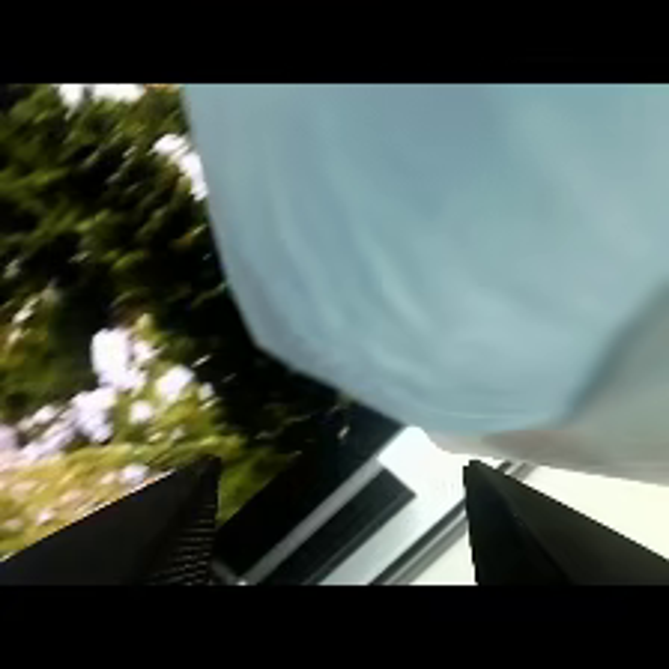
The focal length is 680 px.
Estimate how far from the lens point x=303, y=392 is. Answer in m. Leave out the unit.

0.511

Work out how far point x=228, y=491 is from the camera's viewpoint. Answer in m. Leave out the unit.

0.513

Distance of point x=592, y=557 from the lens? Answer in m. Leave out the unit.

0.118

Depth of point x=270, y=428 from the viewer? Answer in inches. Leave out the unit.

20.1

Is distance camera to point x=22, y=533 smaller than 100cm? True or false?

true

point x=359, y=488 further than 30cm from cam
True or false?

true

